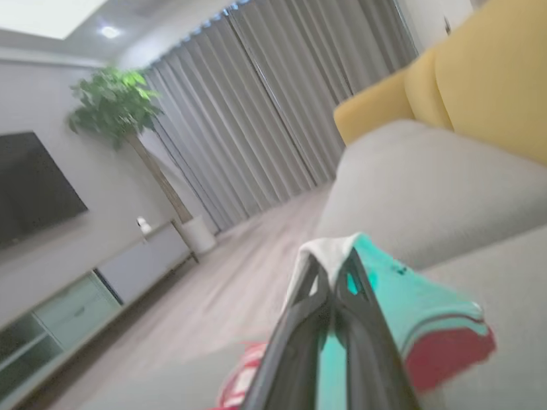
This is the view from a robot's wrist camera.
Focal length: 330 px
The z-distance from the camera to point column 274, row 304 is one hundred forty-five centimetres.
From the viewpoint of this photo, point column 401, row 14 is three hundred two centimetres away.
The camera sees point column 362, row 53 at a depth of three hundred twenty-four centimetres.
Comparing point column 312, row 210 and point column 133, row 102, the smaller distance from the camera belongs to point column 312, row 210.
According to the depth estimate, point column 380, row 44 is three hundred seventeen centimetres from the camera.
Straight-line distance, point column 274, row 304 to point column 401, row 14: two hundred ninety-nine centimetres.
